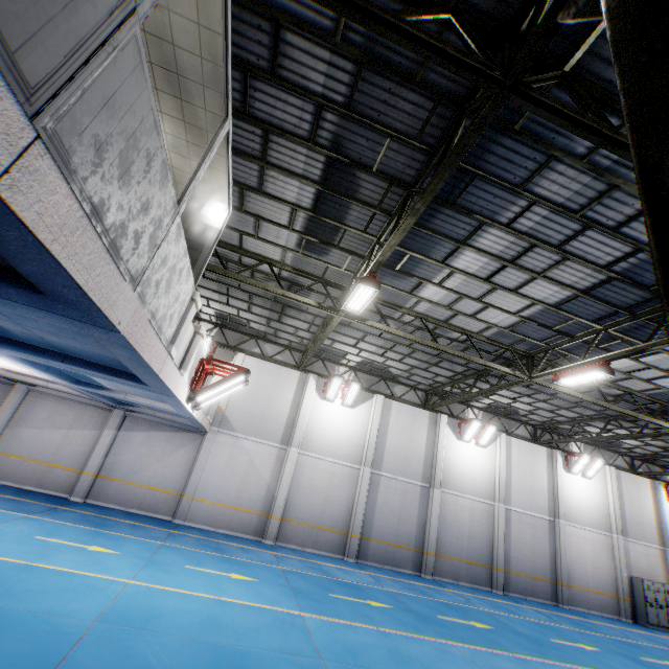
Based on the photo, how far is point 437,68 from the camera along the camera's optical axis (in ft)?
17.6

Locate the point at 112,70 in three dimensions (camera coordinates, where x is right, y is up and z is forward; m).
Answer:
(-1.47, 1.74, 2.21)

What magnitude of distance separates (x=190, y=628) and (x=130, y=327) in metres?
5.96

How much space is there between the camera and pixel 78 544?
8906 millimetres

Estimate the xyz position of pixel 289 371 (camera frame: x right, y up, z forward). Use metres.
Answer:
(-2.43, -1.98, 17.86)

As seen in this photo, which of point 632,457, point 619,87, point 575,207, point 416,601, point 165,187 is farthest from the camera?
point 632,457

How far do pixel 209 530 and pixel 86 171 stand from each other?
15954mm

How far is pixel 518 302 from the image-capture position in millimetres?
10281

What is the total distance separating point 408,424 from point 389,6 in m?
17.3

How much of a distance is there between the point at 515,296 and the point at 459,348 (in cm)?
429

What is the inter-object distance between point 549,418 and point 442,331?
11.2 metres

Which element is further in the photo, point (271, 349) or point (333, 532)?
point (271, 349)

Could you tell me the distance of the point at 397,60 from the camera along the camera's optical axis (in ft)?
17.6

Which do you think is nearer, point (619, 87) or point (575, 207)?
point (619, 87)

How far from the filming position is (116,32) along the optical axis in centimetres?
214

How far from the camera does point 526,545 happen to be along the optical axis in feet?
59.6

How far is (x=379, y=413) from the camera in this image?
59.7 feet

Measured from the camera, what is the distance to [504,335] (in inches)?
480

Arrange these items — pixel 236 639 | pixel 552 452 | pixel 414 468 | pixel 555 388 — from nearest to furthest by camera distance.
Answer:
pixel 236 639 < pixel 555 388 < pixel 414 468 < pixel 552 452

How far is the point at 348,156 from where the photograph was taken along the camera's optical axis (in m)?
7.12

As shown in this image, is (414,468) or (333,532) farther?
(414,468)

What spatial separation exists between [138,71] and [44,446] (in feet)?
56.4

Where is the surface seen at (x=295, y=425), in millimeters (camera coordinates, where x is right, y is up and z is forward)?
(-1967, -4589, 16781)
